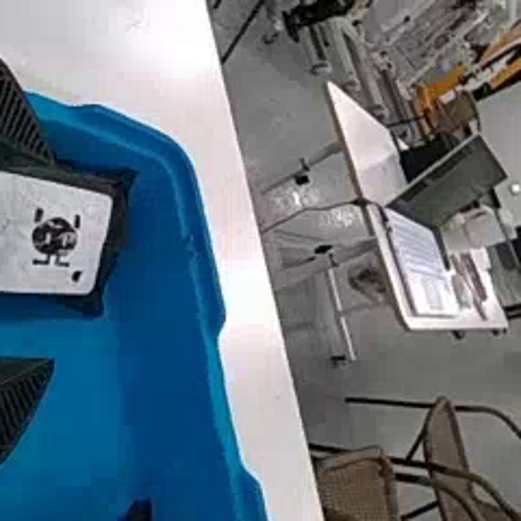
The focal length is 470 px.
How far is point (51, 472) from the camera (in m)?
0.244
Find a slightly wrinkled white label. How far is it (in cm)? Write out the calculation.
Location: (48, 215)
Endpoints: (38, 292), (55, 183)
Apparent size = √((55 − 38)² + (292 − 183)²) = 110 px
Real size ≈ 5.5 cm
Distance from the camera = focal length × real size ÷ apparent size = 470 × 5.5 ÷ 110 = 23.5 cm
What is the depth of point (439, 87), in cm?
547.2
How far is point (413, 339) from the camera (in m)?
3.076
